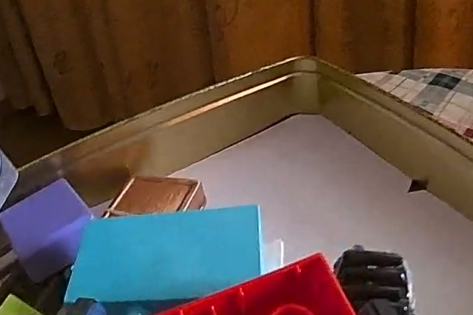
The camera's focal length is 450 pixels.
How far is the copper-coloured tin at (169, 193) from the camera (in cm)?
23.3
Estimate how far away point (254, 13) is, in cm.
65.9
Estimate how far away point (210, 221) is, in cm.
15.1
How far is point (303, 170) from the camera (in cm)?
25.2
